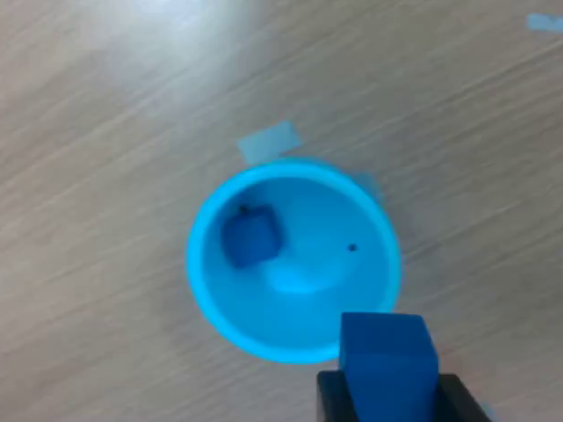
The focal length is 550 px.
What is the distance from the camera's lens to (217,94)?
0.312 meters

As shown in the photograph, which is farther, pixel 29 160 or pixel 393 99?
pixel 29 160

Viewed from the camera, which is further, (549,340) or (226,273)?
(549,340)

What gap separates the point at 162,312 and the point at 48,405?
0.108m

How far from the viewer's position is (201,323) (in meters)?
0.351

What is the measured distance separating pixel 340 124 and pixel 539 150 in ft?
0.358

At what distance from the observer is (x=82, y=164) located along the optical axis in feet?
1.078

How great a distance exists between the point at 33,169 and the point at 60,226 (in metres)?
0.037

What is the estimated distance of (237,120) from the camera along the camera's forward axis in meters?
0.315

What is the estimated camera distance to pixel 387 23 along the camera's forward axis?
11.63 inches

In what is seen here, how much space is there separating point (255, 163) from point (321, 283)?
0.082m

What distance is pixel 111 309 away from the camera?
1.157ft

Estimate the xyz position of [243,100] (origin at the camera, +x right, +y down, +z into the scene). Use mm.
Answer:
(-21, -62, 311)

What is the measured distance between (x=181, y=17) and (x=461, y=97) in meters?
0.157

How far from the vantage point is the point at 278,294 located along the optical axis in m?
0.326

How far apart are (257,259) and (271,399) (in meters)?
0.113

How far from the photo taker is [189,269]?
10.38 inches

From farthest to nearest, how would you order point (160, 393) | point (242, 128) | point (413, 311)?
1. point (160, 393)
2. point (413, 311)
3. point (242, 128)

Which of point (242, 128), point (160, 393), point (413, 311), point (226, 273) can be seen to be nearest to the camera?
point (226, 273)

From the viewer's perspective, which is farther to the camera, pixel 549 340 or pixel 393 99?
pixel 549 340

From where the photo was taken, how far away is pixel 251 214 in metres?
0.308

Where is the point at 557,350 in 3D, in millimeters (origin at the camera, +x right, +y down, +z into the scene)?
(165, 84, 336)

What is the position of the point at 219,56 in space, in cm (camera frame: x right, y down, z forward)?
(-3.4, -8.5, 30.6)
